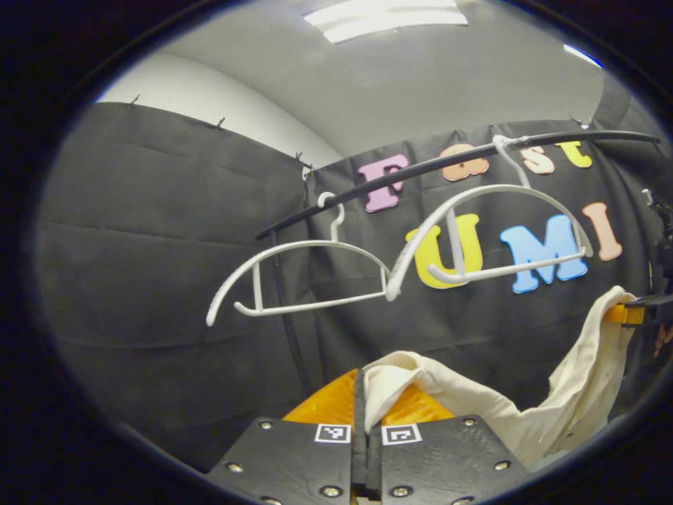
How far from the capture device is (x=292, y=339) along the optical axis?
439 millimetres

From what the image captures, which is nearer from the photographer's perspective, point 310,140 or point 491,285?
point 491,285

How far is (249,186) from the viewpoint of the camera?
3.321ft

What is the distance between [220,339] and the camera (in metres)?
0.66

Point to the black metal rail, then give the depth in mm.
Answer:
[449,160], 251 mm

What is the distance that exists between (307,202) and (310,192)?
0.08 m

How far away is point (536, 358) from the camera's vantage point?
50.8 centimetres

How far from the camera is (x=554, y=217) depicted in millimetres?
562

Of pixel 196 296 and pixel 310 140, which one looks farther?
pixel 310 140

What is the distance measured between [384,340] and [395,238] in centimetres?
50.9

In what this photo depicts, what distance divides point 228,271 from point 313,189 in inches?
31.93

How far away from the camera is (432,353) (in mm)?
751

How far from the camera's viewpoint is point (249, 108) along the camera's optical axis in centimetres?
134.6

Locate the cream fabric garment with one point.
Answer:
(549,414)

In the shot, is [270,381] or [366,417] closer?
[366,417]

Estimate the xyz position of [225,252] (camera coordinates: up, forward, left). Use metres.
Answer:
(-0.001, 0.801, 0.436)

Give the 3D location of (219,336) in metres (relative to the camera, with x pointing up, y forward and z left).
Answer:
(-0.327, 0.662, 0.422)

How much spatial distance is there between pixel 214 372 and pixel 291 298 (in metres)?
0.51

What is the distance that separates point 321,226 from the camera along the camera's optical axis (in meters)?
1.18
